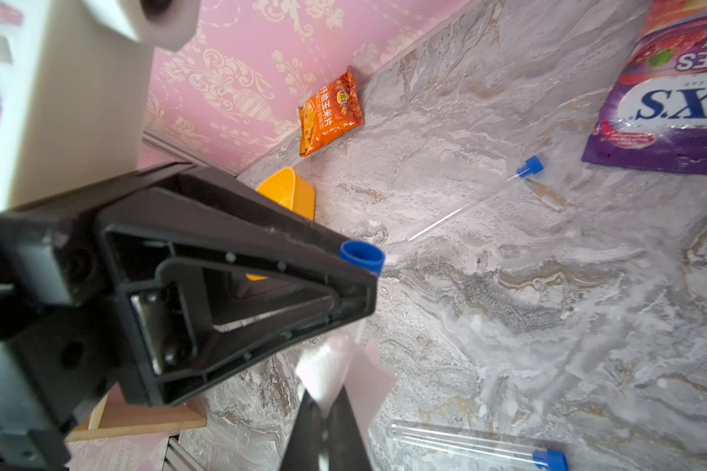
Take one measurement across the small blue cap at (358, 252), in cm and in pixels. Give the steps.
True size ≈ 1.6 cm
Edge pixels: (341, 245), (383, 263)
Size in pixels = √((383 − 341)² + (263 − 245)²) = 46 px
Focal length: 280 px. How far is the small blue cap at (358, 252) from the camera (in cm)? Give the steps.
Depth = focal length × true size ÷ size in pixels = 280 × 1.6 ÷ 46 = 9.7 cm
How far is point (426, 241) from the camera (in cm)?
36.1
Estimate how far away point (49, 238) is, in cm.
6.1
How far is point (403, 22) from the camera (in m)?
0.477
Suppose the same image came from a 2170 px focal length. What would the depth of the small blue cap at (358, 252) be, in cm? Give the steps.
Depth = focal length × true size ÷ size in pixels = 2170 × 1.6 ÷ 46 = 75.5 cm
